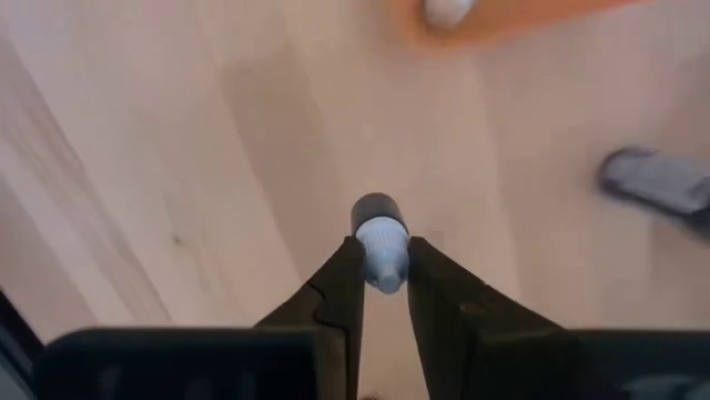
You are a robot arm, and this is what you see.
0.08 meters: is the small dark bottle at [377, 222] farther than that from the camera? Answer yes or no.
Yes.

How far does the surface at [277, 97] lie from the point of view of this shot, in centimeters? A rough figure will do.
Roughly 20 centimeters.

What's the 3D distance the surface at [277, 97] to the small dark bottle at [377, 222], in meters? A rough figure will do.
Roughly 0.12 meters.

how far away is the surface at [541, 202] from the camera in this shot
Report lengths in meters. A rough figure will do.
Roughly 0.23 meters.

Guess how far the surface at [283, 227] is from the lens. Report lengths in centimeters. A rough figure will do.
Roughly 23 centimeters.

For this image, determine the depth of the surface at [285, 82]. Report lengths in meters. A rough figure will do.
Roughly 0.20 meters.

